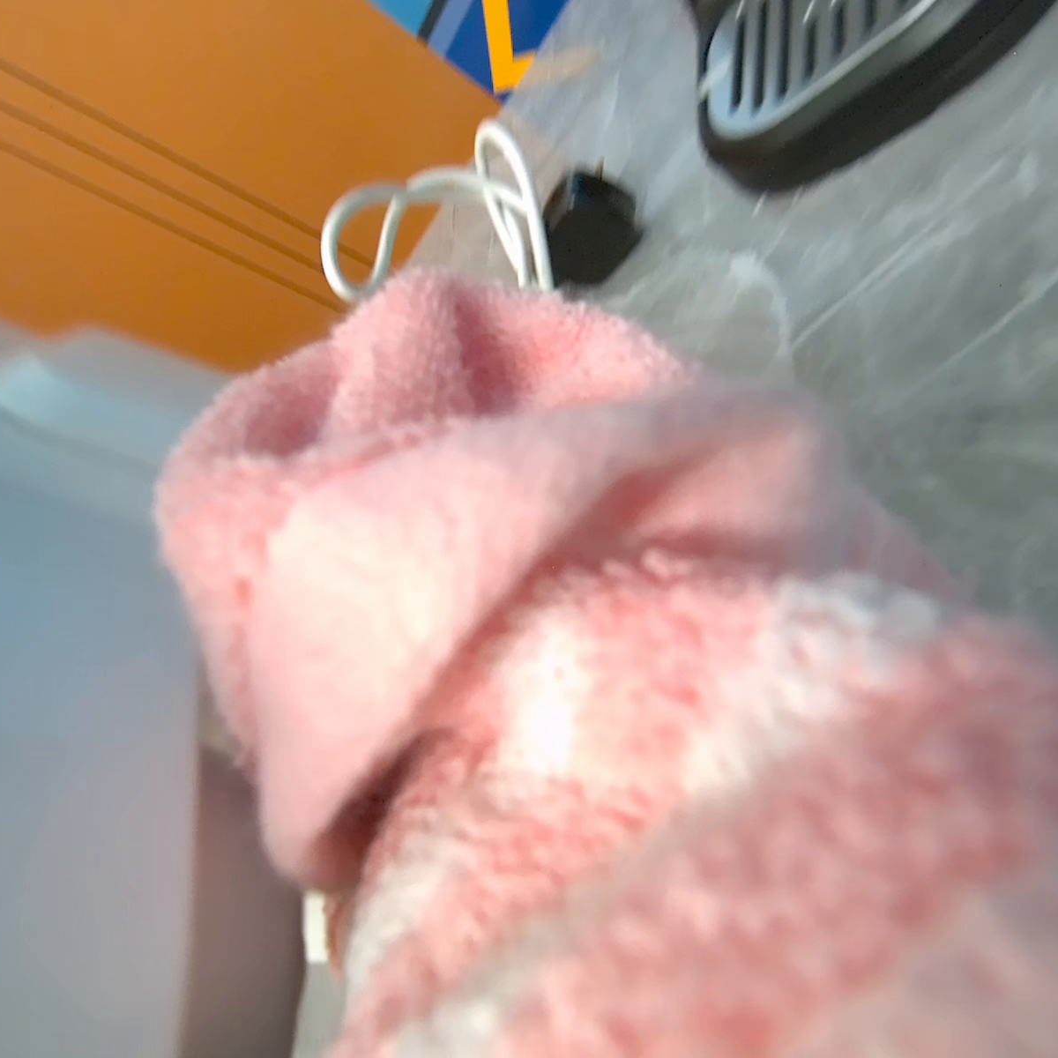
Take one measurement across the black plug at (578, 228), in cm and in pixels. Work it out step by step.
Real size ≈ 4.4 cm
Edges: (546, 235), (636, 217)
Size in pixels = sqrt((636 - 546)^2 + (235 - 217)^2) = 92 px
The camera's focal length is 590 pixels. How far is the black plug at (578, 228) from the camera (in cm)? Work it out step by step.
Distance from the camera = focal length * real size / size in pixels = 590 * 4.4 / 92 = 28.2 cm
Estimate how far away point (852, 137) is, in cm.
19.1
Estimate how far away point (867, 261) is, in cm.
18.7
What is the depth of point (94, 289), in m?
0.664
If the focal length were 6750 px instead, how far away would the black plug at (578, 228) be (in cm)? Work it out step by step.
Distance from the camera = focal length * real size / size in pixels = 6750 * 4.4 / 92 = 322.8 cm
